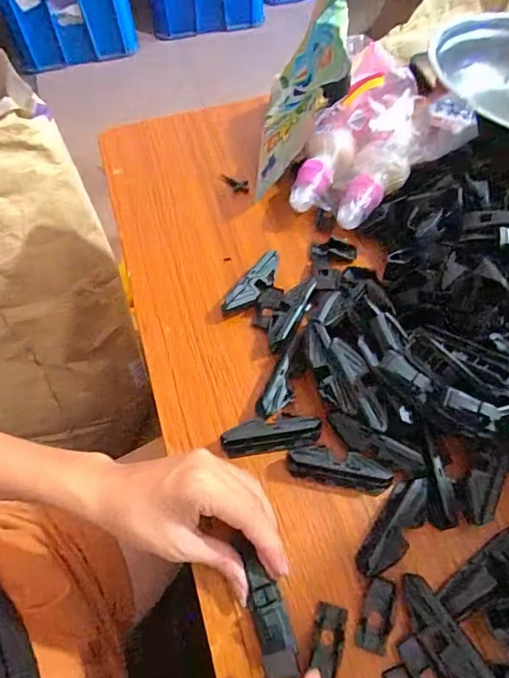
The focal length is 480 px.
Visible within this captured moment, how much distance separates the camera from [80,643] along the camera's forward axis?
1.283 ft

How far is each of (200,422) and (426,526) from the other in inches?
6.74

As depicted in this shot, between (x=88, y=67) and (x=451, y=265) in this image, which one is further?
(x=88, y=67)

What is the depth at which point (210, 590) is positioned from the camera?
0.992 feet

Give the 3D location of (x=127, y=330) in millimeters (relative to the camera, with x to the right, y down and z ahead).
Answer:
(-212, -14, 802)

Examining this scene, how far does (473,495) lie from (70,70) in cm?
195.1

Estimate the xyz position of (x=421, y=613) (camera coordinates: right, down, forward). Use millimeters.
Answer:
(101, 166, 289)

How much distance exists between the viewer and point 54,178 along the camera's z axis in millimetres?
634

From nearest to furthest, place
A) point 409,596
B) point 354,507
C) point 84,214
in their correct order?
point 409,596, point 354,507, point 84,214

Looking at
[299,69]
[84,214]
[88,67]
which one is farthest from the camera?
[88,67]

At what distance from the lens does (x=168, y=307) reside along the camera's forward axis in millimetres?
408

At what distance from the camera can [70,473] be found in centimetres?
30.1

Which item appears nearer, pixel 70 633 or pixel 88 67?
pixel 70 633

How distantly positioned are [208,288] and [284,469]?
0.169 m

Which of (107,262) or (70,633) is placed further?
(107,262)

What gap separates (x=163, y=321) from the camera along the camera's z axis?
1.323 feet

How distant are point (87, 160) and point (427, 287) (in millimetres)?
1400

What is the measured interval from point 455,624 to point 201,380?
23.1 cm

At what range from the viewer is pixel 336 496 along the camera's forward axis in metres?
0.333

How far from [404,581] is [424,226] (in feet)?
0.894

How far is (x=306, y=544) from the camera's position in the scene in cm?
32.0

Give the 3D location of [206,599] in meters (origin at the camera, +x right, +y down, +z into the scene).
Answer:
(-0.030, 0.164, 0.300)

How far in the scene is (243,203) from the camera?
47.9 cm
